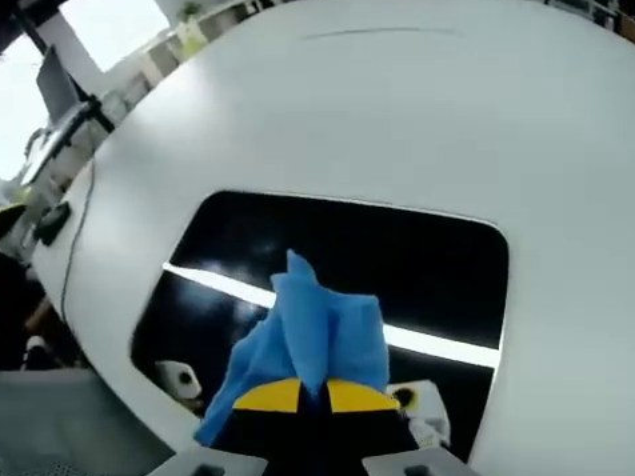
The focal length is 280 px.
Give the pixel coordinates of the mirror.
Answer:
(364,256)

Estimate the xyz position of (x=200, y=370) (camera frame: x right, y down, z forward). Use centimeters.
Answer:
(-6.9, 7.9, 14.5)

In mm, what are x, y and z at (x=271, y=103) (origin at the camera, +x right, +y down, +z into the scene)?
(-51, -158, 298)

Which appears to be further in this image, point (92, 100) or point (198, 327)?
point (92, 100)

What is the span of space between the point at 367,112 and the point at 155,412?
295 millimetres

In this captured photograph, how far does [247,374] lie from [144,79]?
4193 mm

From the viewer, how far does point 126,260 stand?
0.748 ft

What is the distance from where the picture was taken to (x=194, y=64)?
0.596 metres

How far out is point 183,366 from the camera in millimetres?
149

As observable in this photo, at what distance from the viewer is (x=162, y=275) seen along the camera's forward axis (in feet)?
0.645

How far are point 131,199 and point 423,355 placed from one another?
0.341 m

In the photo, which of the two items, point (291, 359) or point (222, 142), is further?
point (222, 142)

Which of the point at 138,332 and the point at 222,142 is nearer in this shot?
the point at 138,332

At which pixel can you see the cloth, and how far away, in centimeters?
(312, 335), 10.8 centimeters

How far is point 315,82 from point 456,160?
0.668 feet

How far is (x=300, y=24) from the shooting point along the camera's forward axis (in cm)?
51.2

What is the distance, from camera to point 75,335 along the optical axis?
0.661ft

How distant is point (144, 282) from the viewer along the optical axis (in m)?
0.203

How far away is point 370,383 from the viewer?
0.103 metres
